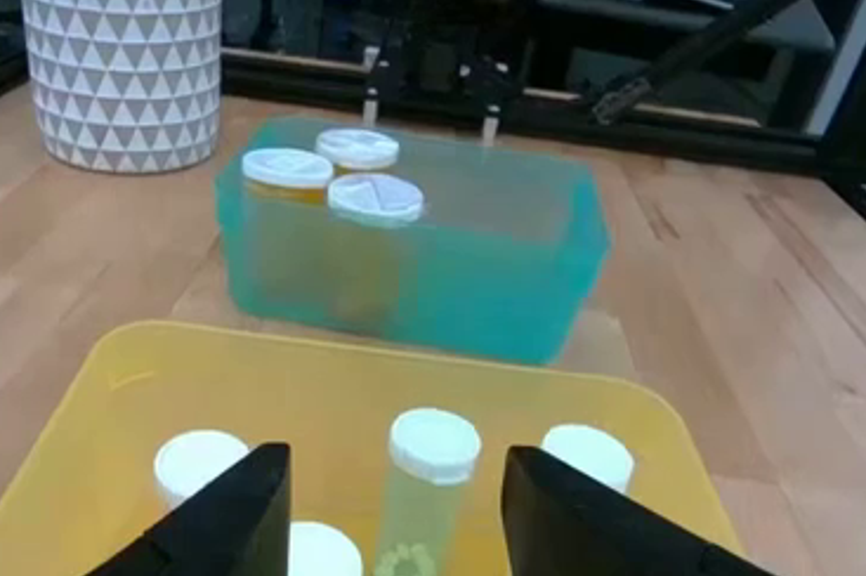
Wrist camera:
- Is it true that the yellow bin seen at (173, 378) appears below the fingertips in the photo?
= no
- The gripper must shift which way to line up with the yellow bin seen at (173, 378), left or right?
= left
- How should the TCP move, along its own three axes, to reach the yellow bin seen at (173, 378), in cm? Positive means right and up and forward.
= (-6, -4, 15)
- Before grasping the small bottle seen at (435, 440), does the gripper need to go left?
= no
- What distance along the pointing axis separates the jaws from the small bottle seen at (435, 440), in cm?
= 11
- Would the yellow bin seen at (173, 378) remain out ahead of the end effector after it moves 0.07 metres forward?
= yes
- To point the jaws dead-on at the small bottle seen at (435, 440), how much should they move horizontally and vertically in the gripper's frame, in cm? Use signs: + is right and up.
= (2, -5)
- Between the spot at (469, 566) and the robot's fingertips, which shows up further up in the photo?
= the robot's fingertips
